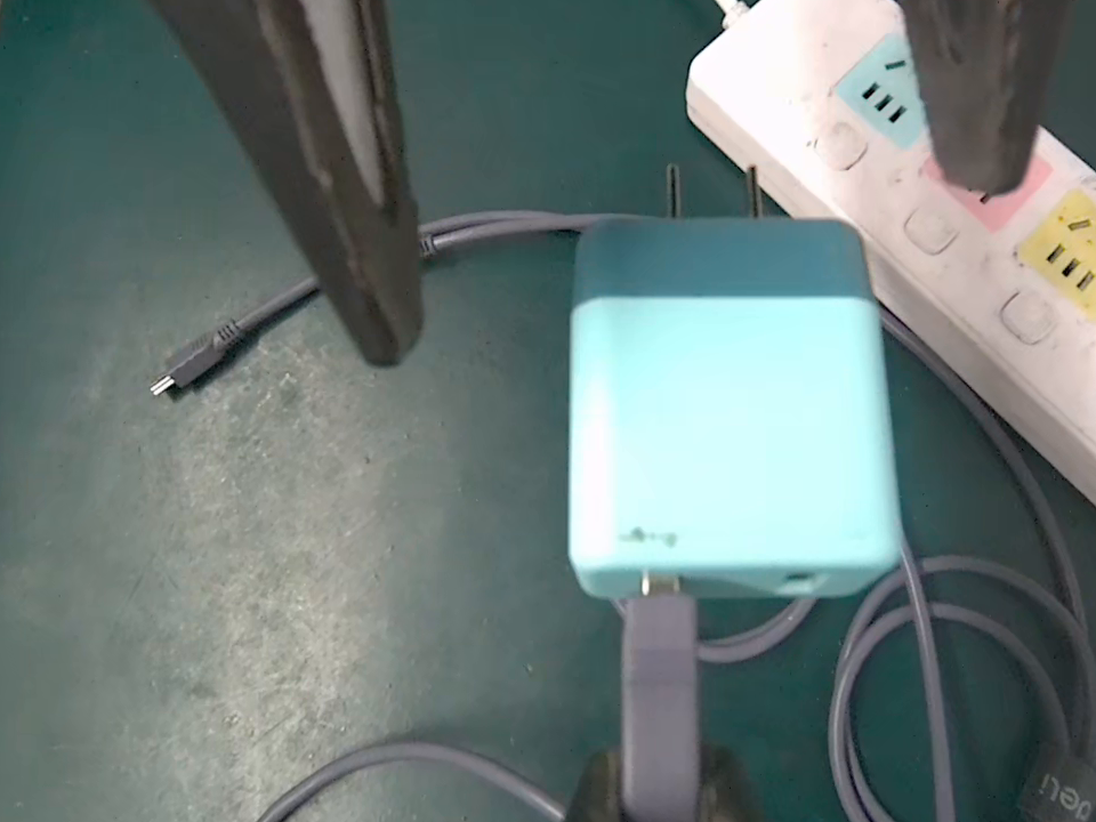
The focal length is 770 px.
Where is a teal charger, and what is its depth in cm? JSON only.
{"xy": [730, 429], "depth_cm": 9.0}
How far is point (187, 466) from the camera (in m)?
0.270
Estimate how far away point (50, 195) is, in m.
0.300
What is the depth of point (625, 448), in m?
0.090
